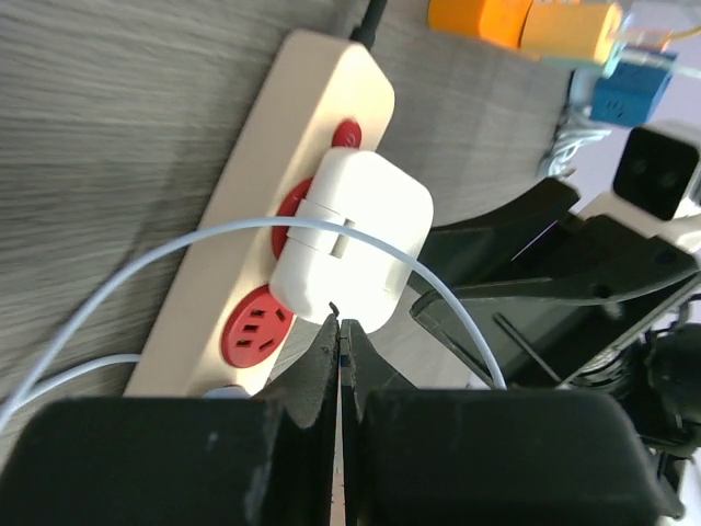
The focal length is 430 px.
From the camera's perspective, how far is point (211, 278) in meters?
0.152

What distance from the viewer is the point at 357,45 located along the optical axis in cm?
14.9

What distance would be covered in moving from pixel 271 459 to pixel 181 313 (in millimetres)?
135

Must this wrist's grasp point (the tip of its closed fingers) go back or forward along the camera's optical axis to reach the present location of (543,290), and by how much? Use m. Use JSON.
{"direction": "forward", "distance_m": 0.030}

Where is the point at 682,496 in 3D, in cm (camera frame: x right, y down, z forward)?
(22.1, 15.4, 28.4)

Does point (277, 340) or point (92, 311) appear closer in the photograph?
point (92, 311)

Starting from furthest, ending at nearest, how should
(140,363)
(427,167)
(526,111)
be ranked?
(526,111) > (427,167) > (140,363)

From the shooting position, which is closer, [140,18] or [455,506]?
[455,506]

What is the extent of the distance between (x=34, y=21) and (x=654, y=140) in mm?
260

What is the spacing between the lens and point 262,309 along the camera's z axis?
163 millimetres

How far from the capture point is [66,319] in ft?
0.454

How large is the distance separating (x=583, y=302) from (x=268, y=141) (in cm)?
14.0

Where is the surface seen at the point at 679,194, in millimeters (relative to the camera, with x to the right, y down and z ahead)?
(163, -35, 212)

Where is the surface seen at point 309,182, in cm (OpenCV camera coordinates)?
(-1.5, -3.0, 15.5)

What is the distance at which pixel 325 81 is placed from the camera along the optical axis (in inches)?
5.75

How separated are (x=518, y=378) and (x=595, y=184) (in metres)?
0.592

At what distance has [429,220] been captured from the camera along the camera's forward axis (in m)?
0.176

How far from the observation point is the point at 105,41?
0.114 m

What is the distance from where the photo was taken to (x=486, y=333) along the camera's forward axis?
0.621 feet

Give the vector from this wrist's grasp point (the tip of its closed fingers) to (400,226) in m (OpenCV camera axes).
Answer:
(0.022, -0.033, 0.012)

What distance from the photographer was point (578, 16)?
22.9cm

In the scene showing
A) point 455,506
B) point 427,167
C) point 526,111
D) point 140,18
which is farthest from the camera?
point 526,111

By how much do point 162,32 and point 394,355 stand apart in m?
0.342

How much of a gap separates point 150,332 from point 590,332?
0.616ft

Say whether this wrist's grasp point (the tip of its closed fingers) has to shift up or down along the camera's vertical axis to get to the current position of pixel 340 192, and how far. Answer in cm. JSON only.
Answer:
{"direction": "up", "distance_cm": 4.3}

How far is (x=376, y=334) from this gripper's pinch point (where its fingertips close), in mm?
209

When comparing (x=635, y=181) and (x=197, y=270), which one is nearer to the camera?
(x=197, y=270)
